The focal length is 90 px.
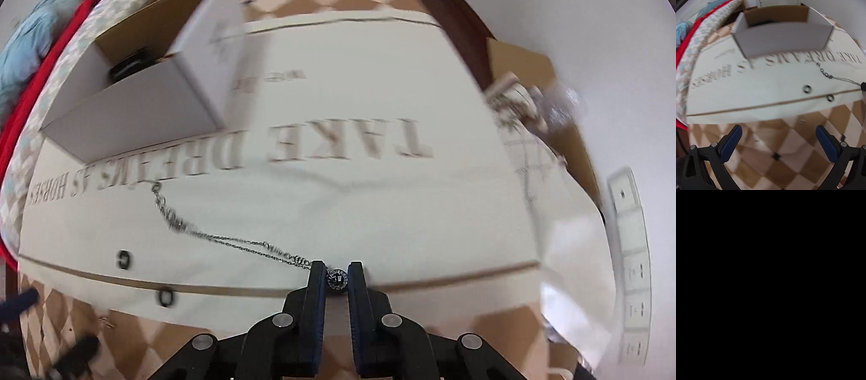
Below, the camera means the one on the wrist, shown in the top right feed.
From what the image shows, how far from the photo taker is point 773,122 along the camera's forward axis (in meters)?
0.13

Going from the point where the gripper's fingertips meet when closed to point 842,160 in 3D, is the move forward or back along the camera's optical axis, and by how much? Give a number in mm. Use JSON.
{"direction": "back", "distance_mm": 92}

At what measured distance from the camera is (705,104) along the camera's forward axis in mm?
160

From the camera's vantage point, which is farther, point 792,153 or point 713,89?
point 713,89

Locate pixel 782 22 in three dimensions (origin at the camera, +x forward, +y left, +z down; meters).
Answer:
(0.104, -0.014, -0.112)

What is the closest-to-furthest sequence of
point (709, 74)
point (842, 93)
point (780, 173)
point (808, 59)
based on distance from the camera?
point (780, 173) → point (842, 93) → point (808, 59) → point (709, 74)

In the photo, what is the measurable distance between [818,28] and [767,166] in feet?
0.82

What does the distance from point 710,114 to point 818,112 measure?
0.20 meters

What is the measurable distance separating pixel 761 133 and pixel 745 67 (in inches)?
5.00

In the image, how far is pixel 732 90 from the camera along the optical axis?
0.520 feet

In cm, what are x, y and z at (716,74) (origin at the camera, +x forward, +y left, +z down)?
(17.8, 12.7, -4.8)

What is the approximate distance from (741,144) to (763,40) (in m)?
0.18

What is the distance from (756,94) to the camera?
15.0cm

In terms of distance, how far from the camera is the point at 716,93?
0.534ft

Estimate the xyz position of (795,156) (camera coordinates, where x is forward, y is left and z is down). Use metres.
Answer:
(0.111, -0.036, 0.095)

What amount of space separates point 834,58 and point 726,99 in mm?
246

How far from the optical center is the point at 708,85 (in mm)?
174

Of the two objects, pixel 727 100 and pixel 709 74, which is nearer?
pixel 727 100

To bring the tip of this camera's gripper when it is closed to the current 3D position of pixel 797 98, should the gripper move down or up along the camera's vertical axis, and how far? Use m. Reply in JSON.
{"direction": "up", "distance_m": 0.035}

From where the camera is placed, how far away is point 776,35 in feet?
0.42

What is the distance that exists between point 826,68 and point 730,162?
0.26 m

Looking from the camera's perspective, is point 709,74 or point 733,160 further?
point 709,74

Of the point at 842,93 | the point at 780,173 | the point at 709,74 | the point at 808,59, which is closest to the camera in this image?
the point at 780,173

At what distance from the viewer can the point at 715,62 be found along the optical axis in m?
0.19

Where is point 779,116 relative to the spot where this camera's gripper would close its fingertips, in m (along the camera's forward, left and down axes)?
(0.006, -0.001, -0.007)

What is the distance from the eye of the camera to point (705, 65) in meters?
0.20

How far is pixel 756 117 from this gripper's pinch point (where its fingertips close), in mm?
35
